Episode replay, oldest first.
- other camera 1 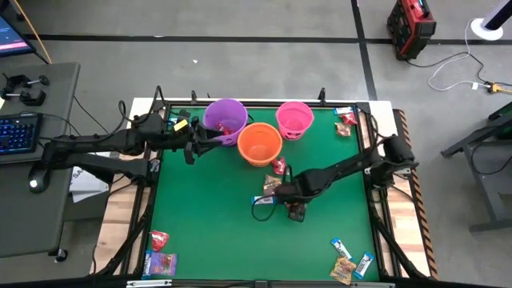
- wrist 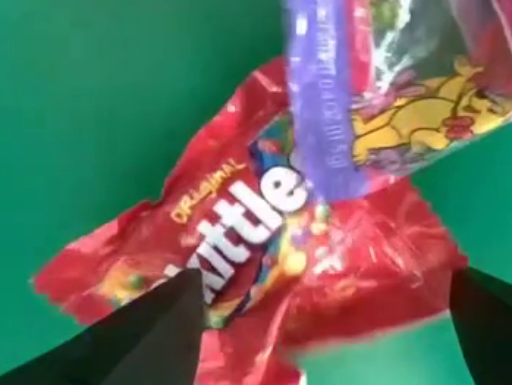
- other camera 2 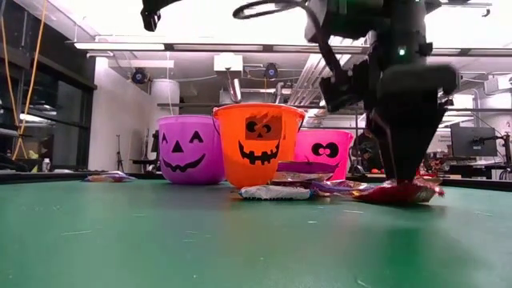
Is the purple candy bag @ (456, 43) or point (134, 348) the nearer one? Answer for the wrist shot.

point (134, 348)

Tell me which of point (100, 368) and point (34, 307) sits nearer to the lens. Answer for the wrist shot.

point (100, 368)

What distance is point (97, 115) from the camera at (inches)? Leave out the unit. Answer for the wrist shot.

4.6

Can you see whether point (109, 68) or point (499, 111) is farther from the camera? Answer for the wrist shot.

point (109, 68)

